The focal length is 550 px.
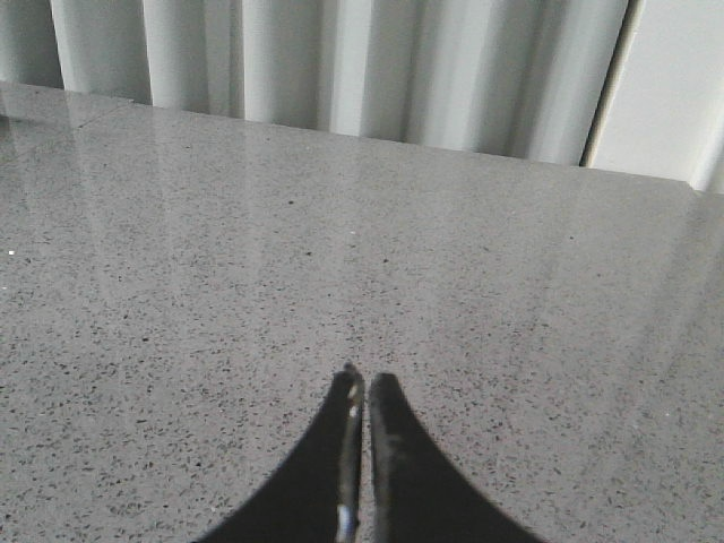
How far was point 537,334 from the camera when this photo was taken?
367 mm

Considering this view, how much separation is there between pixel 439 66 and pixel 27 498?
575mm

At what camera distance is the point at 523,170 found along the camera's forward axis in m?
0.629

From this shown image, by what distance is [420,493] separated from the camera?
7.1 centimetres

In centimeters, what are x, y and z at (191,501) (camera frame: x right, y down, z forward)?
(-7.6, 10.4, 24.1)

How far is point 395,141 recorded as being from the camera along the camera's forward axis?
0.675 metres

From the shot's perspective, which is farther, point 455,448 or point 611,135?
point 611,135

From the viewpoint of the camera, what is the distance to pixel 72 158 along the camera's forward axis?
54.2cm

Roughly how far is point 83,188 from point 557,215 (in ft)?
1.422

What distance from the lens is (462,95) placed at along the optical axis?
2.132ft

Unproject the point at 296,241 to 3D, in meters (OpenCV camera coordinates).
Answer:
(-0.056, -0.015, 0.444)

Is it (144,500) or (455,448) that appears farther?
(455,448)

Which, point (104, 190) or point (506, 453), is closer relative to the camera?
point (506, 453)

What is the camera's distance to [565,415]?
1.003 feet

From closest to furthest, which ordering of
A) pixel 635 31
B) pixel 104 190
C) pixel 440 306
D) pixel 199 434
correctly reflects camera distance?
1. pixel 199 434
2. pixel 440 306
3. pixel 104 190
4. pixel 635 31

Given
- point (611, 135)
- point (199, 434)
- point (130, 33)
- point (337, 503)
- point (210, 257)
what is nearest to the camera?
point (337, 503)

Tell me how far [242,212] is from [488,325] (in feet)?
0.764

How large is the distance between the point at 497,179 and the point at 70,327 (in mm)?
433

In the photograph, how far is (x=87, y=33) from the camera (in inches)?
27.14

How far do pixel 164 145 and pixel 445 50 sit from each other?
0.330 m

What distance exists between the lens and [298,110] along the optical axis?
2.289 ft

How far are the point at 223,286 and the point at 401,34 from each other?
399 mm

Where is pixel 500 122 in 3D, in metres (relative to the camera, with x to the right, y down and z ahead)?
(0.162, -0.165, 0.671)
